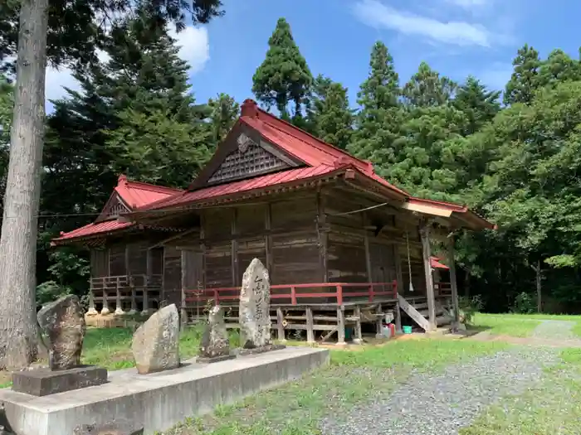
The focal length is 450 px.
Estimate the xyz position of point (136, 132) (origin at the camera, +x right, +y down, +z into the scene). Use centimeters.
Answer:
(-867, -477, 2548)

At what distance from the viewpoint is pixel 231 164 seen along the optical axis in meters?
14.3

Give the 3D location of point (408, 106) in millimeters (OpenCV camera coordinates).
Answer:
(10075, -9474, 38531)

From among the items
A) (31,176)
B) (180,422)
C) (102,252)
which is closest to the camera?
(180,422)

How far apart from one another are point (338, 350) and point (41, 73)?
9196mm

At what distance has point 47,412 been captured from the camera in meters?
4.26

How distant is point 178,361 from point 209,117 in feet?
91.6

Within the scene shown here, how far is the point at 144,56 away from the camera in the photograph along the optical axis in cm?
2830

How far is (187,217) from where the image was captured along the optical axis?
51.0ft

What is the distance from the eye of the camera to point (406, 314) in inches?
565

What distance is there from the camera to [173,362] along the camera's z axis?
20.9 ft

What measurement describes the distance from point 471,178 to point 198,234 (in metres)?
21.1

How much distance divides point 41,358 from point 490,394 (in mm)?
8500

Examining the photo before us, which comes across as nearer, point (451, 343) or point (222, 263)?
point (451, 343)

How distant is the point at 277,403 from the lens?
5996mm

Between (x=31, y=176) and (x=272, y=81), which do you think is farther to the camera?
(x=272, y=81)

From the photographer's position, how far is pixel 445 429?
471cm

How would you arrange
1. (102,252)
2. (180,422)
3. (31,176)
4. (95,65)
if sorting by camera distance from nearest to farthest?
(180,422)
(31,176)
(95,65)
(102,252)

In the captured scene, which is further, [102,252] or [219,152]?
[102,252]

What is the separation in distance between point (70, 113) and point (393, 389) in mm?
25865

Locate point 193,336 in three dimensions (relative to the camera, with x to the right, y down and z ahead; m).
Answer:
(-2.43, 3.01, 11.39)

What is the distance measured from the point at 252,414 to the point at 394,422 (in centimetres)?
173

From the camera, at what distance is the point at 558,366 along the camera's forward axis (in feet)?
25.8
